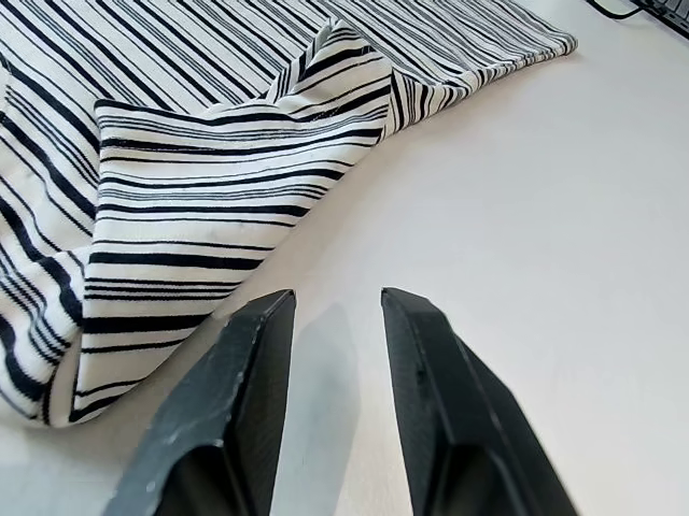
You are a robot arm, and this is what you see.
**Question:** Which sits closer to the camera, the surface at (3, 139) or the surface at (451, 165), in this frame?
**Answer:** surface at (3, 139)

**Question:** In this image, which is closer: the surface at (143, 267) or the surface at (86, 73)?
**Answer:** surface at (143, 267)

**Question:** Estimate how far from the lens the surface at (163, 29) is. I need it in cm. A rough figure will do. Number only.
**Answer:** 17

**Question:** How far does the surface at (70, 17) lie from the point of view of this shot? I need it in cm. A rough figure will do. Number only.
**Answer:** 16

**Question:** How far away does the surface at (118, 28) sit from the point where this was shot? I need it in cm. A rough figure will do. Number only.
**Answer:** 17

**Question:** What's the as-the-crow-flies distance from the surface at (451, 165) to the surface at (86, 73)? I need it in cm. A rough figure will do. Number only.
**Answer:** 18

